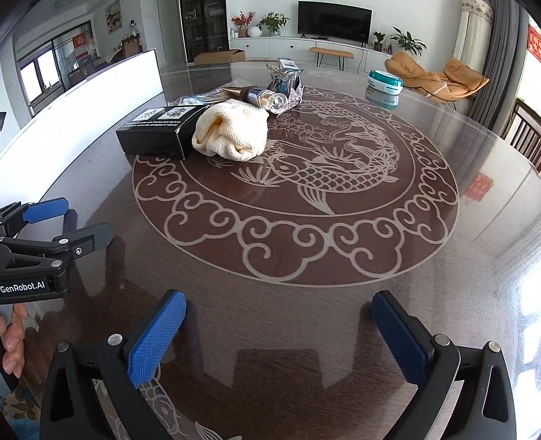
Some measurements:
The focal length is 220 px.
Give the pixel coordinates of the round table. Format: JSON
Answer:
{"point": [345, 269]}
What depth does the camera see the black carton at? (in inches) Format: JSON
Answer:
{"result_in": 6.9}
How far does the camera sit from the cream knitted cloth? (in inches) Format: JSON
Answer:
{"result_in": 5.8}
